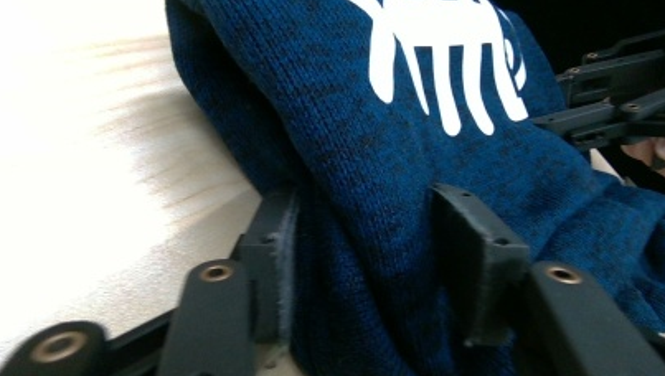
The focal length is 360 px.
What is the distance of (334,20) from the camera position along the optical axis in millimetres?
78

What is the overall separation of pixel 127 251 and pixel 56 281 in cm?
1.5

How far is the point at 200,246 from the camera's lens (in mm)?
99

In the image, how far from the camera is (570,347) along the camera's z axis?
1.95 inches

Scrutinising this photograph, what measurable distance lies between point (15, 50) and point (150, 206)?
57 mm

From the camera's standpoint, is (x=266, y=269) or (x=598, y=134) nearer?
(x=266, y=269)

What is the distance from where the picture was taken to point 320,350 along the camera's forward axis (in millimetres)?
80

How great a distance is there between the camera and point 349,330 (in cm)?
7.6

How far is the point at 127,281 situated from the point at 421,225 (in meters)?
0.072

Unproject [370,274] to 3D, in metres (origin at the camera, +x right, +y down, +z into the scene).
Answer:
(0.008, 0.019, 0.077)

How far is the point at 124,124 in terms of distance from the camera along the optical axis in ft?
0.343

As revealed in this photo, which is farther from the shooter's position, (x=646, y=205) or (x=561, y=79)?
(x=561, y=79)

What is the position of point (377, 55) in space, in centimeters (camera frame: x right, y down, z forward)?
(1.0, -3.1, 8.4)

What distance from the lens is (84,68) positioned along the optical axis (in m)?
0.107

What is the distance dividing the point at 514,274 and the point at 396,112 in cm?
4.2

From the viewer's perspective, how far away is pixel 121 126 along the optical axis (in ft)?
0.341

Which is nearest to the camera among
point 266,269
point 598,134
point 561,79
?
point 266,269

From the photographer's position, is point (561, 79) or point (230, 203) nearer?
point (230, 203)

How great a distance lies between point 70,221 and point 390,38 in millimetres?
90

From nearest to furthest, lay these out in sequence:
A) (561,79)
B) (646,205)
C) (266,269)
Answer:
(266,269) → (646,205) → (561,79)

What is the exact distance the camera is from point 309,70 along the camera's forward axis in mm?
72

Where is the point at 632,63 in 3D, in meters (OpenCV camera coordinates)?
(0.172, -0.071, 0.203)

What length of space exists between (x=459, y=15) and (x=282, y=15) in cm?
7.5
